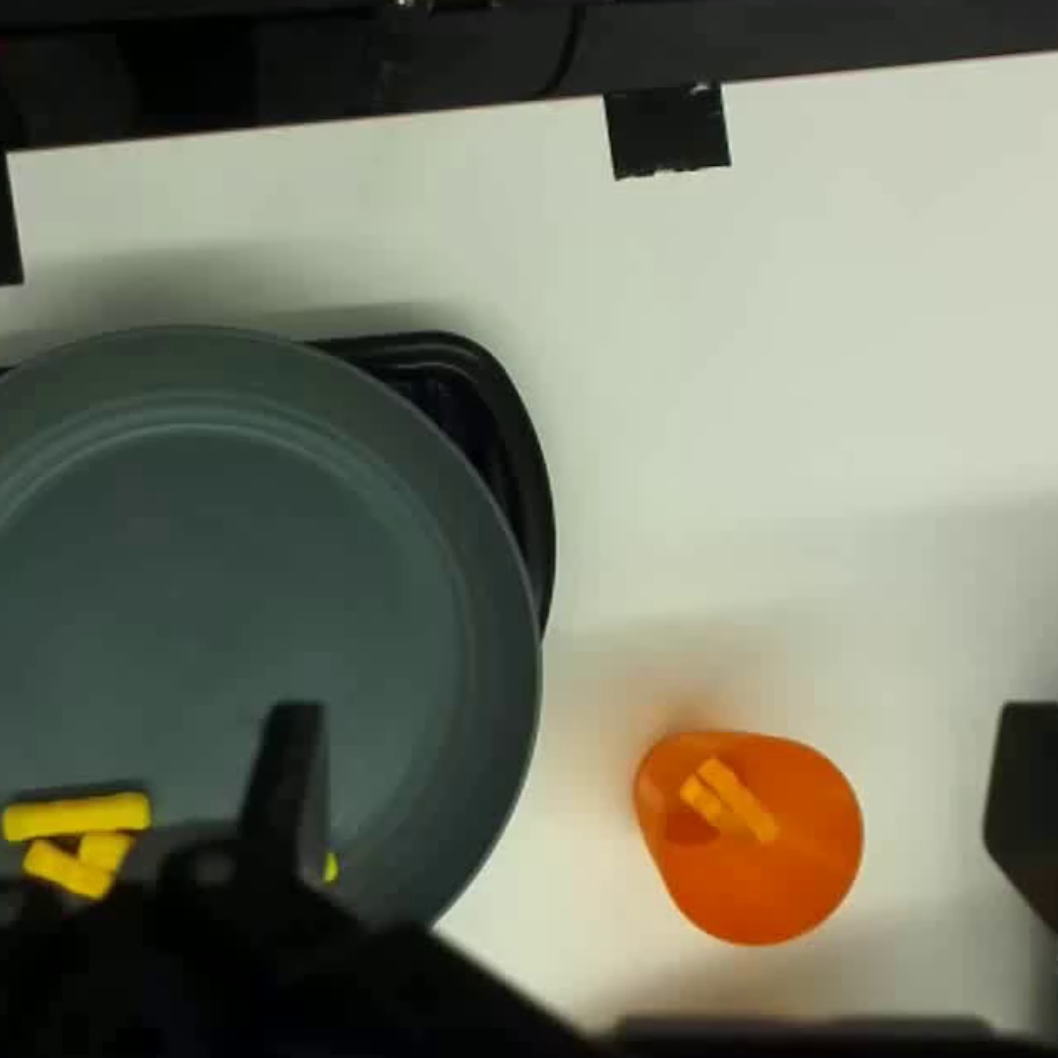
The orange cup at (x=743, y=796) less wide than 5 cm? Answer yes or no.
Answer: no
